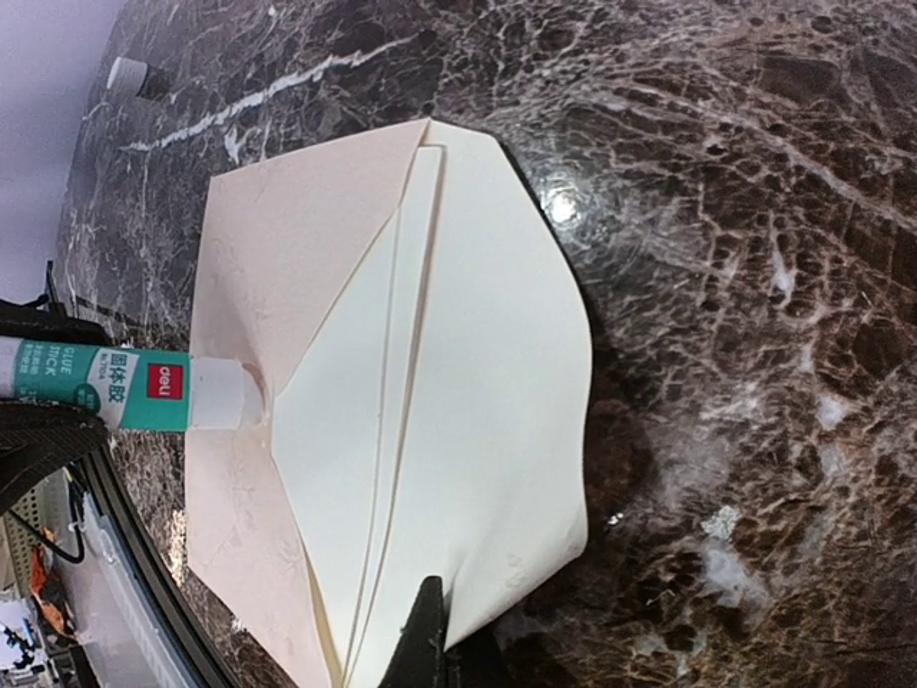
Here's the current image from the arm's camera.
A sideways reach starts at the envelope and ends at the small white cap near (x=129, y=72). Which image direction is that, right or left?
left
Would a robot be mistaken if it reported that the envelope appears right of the small white cap near (x=129, y=72) in the camera image?
no
To get the small white cap near (x=129, y=72) sharp after focusing on the envelope, would the focus have to move farther out?
yes
Leaving out the nearer of the small white cap near (x=129, y=72) and the envelope to the camera, is the small white cap near (x=129, y=72) the one left?
yes
